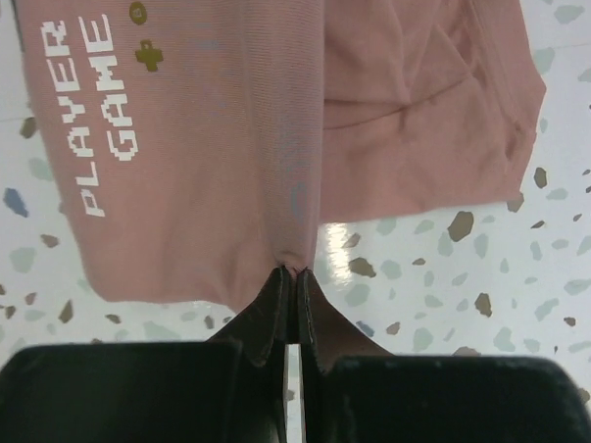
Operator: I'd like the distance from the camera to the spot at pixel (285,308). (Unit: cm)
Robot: 10.5cm.
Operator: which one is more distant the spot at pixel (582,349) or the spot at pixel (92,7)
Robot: The spot at pixel (582,349).
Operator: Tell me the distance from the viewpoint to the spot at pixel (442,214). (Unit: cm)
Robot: 25.1cm.
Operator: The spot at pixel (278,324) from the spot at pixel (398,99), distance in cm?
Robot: 16.9cm.
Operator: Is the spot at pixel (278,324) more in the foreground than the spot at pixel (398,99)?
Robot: Yes.
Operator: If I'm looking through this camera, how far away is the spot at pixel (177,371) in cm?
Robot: 3.2cm.
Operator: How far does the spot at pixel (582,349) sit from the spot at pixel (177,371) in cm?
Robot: 34.3cm.
